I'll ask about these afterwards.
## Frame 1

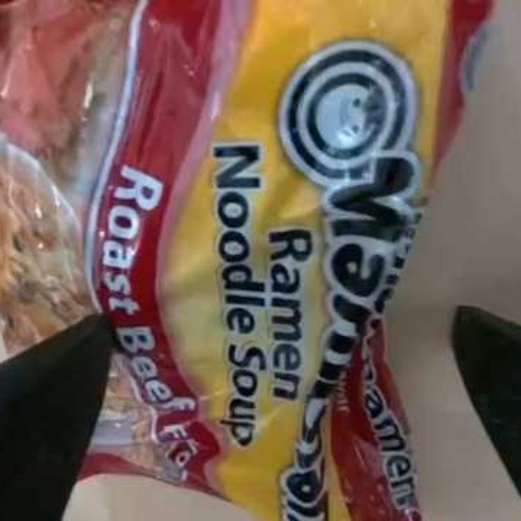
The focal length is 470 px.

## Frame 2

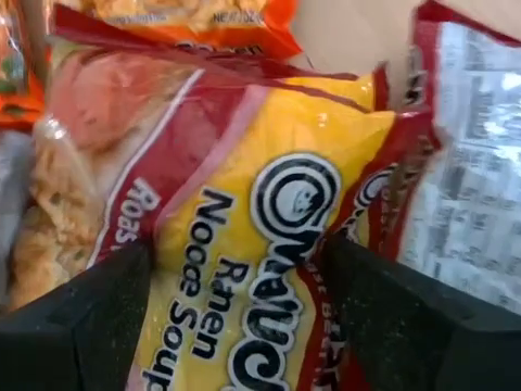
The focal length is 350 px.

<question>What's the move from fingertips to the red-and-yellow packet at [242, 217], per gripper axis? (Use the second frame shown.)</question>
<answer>left by 0.2 centimeters, up by 1.8 centimeters, back by 1.0 centimeters</answer>
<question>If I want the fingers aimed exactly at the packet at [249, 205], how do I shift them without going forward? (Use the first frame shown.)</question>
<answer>left by 0.8 centimeters, up by 3.7 centimeters</answer>
